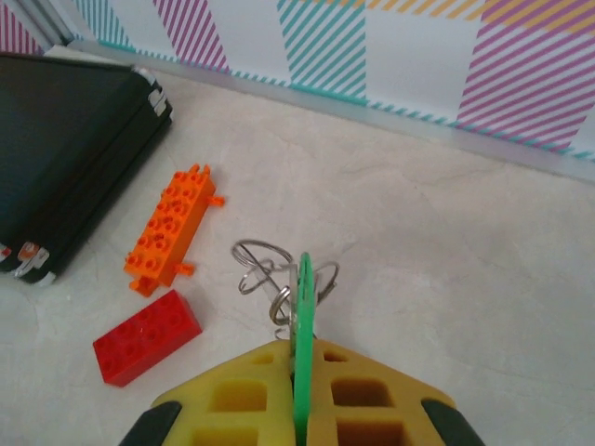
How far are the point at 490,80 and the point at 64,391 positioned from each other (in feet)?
1.258

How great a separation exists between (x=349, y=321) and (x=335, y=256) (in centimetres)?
4.8

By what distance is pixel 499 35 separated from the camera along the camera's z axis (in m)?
0.253

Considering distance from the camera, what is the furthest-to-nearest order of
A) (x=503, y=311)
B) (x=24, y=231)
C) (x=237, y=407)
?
(x=24, y=231), (x=503, y=311), (x=237, y=407)

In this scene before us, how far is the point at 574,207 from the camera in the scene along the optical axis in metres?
0.249

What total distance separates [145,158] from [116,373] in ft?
0.671

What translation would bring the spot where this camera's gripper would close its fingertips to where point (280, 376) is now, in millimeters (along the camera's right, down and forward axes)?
(-4, -5, -21)

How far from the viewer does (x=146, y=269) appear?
264 mm

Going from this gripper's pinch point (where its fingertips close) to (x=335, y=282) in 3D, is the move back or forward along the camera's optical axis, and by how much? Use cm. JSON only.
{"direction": "forward", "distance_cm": 15.9}

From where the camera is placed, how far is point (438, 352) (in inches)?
8.54

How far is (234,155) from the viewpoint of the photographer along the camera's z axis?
338 mm

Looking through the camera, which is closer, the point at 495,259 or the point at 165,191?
the point at 495,259

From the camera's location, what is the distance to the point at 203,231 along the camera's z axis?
11.72 inches

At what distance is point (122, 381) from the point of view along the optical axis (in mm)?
235

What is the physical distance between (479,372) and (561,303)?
68 mm

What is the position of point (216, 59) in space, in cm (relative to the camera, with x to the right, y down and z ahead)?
(-9.2, -19.7, 43.3)

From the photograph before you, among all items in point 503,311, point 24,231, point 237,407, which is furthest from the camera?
point 24,231

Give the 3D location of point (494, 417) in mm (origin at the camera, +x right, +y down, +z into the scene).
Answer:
(108, 104, 195)

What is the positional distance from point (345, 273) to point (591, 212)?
17.1cm

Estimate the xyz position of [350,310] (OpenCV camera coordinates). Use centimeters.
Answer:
(3.7, 5.7, 24.0)

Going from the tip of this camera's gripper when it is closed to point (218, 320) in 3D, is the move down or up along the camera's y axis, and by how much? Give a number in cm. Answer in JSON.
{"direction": "down", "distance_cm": 3.2}

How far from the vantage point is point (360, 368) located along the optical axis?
0.242 feet

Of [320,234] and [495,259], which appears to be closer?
[495,259]

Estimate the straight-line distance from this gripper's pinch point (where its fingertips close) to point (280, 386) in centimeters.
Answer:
2.6

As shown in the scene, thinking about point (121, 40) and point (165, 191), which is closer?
point (165, 191)

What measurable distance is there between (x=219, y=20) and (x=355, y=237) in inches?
10.98

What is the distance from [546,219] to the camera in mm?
248
